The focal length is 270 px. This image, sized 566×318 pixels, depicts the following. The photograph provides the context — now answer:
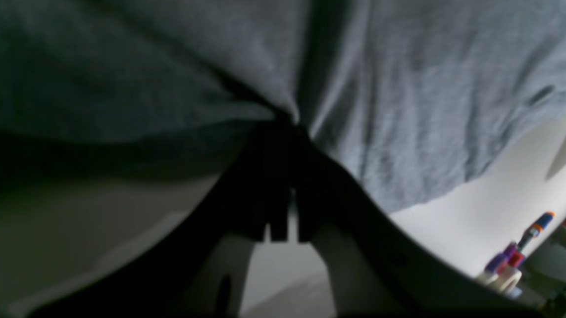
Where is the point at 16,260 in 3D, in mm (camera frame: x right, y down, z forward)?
(-88, 33, 89)

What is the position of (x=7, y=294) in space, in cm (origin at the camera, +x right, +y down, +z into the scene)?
(-9.4, 4.6, 9.2)

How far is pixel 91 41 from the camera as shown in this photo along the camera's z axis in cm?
7.0

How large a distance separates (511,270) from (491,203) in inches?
18.52

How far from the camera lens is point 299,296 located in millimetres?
198

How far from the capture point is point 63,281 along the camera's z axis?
0.10m

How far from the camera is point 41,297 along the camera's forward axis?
9.3 centimetres

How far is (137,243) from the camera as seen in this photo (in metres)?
0.10

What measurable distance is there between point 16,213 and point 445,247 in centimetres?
36.8

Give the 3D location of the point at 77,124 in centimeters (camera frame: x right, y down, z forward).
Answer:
(-5.7, -0.9, 7.6)

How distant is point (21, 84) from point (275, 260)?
5.16 inches

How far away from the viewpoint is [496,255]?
0.54m

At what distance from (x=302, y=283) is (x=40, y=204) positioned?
155mm

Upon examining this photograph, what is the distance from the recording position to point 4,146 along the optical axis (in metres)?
0.07

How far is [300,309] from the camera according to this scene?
0.21 metres

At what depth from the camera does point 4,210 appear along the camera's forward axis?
3.19 inches

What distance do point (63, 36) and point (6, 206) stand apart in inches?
2.13
